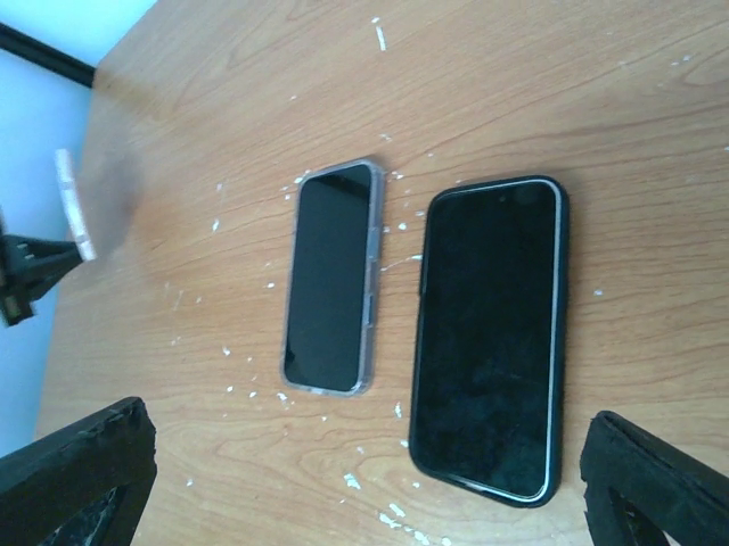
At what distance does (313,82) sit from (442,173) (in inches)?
6.32

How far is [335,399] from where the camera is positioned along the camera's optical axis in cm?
28.4

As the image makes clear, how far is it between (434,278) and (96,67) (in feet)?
2.659

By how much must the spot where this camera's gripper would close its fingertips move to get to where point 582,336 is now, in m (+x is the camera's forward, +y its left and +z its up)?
(0.103, -0.097, 0.003)

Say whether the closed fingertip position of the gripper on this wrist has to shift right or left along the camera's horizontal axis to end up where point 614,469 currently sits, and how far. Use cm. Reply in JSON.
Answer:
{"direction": "right", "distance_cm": 4.6}

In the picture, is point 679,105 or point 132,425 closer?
point 132,425

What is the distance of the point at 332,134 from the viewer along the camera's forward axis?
1.094ft

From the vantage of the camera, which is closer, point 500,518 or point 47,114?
point 500,518

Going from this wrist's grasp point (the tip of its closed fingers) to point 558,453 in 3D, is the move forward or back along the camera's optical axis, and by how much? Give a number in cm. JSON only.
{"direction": "forward", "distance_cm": 9.3}

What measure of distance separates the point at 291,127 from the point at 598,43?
0.759 ft

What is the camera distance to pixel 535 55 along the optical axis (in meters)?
0.238

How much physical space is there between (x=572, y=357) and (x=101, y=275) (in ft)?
1.877

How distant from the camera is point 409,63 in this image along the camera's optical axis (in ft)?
0.972

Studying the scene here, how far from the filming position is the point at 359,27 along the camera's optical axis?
0.336m

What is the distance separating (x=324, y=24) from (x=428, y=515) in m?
0.363

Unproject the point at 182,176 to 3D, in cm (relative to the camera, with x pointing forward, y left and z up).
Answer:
(47.7, 19.5, 10.1)

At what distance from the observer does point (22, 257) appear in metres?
0.461

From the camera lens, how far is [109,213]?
594 millimetres

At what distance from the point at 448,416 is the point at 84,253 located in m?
0.481

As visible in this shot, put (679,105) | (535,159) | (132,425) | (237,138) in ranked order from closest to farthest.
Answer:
(132,425) < (679,105) < (535,159) < (237,138)

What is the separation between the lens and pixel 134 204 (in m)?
0.547

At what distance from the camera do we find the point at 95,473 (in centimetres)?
7.6

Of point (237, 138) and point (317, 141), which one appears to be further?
point (237, 138)

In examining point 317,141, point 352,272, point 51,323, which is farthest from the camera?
point 51,323

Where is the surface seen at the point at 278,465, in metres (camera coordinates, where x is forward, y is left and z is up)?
(0.307, 0.059, -0.135)

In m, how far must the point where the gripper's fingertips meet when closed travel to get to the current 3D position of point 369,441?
0.180

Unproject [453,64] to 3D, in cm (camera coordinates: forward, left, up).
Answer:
(27.3, -5.5, 12.7)
